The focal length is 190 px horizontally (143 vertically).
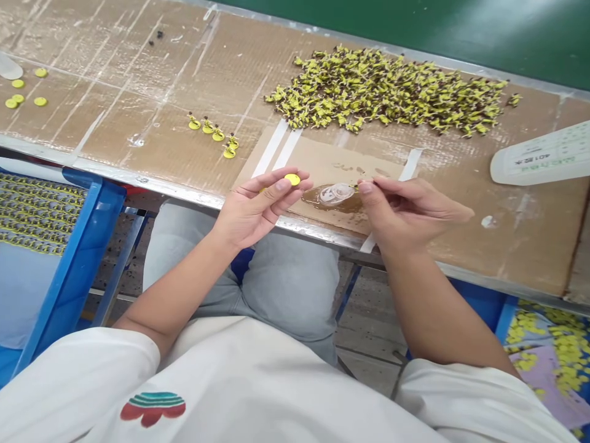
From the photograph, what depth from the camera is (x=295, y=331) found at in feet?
1.14

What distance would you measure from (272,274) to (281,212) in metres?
0.18

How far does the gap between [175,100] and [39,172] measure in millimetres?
487

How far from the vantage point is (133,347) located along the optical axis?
17.6cm

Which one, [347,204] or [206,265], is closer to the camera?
[206,265]

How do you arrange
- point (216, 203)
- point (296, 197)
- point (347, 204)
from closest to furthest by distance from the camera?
point (296, 197) → point (216, 203) → point (347, 204)

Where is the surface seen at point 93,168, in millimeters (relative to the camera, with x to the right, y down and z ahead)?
(-296, -106, 215)

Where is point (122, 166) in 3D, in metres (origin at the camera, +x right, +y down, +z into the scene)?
(-0.253, -0.111, 0.228)

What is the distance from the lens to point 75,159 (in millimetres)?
206

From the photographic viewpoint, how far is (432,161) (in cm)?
36.3

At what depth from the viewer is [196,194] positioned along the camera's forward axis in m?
0.26

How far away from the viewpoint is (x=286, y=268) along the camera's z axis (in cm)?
34.7

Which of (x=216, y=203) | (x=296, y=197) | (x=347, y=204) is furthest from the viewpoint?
(x=347, y=204)

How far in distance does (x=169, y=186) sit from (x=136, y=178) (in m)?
0.05

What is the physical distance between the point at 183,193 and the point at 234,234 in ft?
0.40

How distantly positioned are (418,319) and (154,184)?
0.43 m

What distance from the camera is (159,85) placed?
0.829 ft

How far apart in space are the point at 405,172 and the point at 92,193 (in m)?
0.56

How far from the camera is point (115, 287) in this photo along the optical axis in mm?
396

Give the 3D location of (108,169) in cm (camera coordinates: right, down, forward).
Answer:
(-27.4, -10.4, 22.1)

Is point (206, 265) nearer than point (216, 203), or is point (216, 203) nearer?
point (206, 265)

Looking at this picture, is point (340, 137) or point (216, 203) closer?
point (216, 203)

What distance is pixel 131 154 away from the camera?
232 mm
